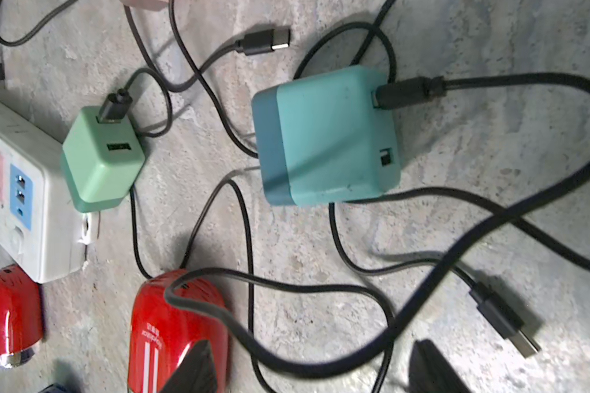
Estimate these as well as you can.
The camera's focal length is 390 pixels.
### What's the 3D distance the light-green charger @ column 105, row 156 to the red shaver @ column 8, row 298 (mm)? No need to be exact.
About 191 mm

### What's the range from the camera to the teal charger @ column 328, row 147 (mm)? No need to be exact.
About 127 mm

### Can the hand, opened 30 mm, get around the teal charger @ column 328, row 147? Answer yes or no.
No

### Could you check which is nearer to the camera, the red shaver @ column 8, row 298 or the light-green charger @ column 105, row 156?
The light-green charger

